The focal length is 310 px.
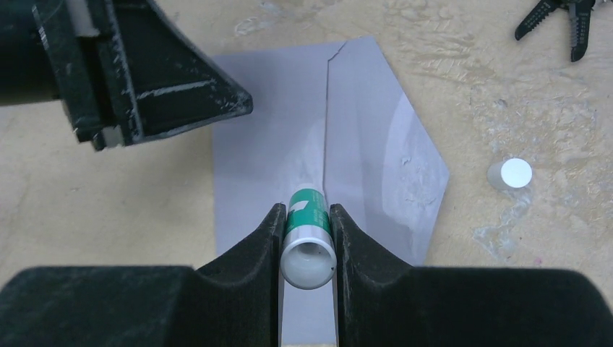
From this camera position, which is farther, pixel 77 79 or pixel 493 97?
pixel 493 97

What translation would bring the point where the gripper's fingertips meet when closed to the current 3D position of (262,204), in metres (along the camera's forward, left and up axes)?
(0.084, 0.035, 0.007)

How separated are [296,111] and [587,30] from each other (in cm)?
21.5

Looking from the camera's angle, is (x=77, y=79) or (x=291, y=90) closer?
(x=77, y=79)

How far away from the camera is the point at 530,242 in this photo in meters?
0.218

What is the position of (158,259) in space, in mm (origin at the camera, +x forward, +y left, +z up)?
(236, 116, -62)

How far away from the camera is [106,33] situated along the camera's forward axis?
0.130m

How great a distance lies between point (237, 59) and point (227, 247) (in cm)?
14.5

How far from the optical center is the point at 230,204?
235 mm

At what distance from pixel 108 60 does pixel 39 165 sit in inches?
7.15

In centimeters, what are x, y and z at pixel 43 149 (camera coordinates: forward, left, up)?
(25.3, 22.0, 2.3)

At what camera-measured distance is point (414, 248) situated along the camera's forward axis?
205 millimetres

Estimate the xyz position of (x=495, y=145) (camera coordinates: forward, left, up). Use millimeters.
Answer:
(226, -133, 23)

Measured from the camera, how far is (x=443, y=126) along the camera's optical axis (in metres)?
0.230

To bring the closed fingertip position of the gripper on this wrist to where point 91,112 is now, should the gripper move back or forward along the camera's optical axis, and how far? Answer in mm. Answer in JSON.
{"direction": "back", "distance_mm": 18}

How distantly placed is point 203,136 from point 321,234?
16.6 cm

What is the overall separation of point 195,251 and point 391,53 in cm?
21.1

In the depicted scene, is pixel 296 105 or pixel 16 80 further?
pixel 296 105

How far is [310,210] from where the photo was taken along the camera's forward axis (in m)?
0.133

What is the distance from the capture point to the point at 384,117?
9.12 inches

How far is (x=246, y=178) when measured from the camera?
0.235m

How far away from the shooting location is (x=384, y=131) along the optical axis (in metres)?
0.229

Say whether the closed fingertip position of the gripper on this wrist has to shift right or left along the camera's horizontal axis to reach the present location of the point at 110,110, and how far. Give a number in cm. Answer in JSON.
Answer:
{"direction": "left", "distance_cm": 9.0}

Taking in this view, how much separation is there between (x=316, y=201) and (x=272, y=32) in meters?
0.166

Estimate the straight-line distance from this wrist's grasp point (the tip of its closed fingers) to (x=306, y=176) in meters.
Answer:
0.087
